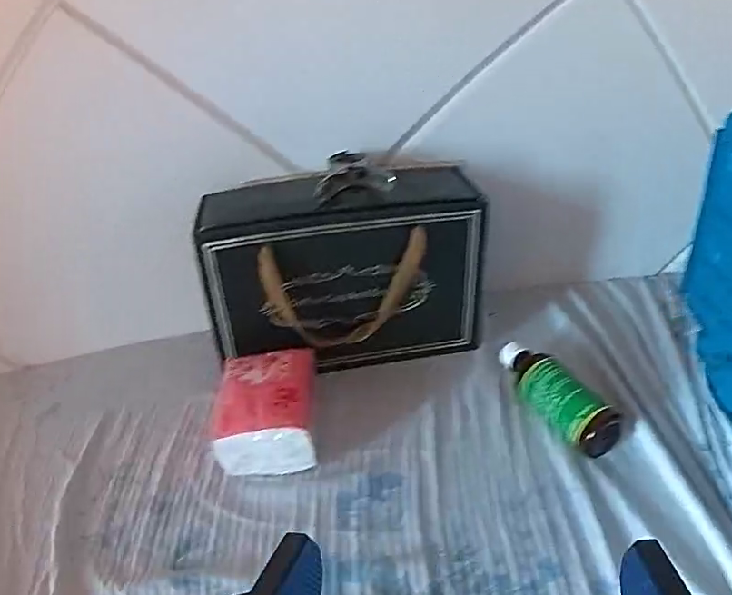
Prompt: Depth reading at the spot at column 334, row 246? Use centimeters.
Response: Around 51.7 cm.

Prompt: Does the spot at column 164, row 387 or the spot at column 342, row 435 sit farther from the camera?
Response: Probably the spot at column 164, row 387.

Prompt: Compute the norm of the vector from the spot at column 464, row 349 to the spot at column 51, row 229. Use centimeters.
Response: I get 50.0 cm.

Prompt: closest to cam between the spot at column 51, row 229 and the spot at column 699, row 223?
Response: Going with the spot at column 699, row 223.

